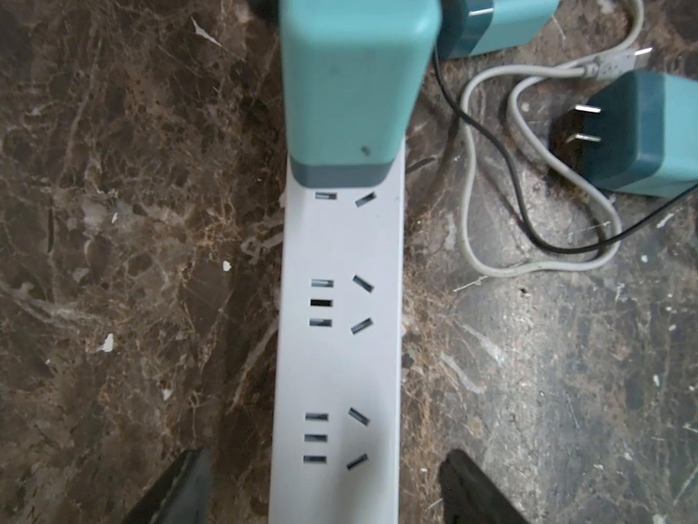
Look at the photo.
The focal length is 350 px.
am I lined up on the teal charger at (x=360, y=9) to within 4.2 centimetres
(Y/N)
N
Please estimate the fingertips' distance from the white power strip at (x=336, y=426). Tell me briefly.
The white power strip at (x=336, y=426) lies roughly 22 millimetres from the fingertips.
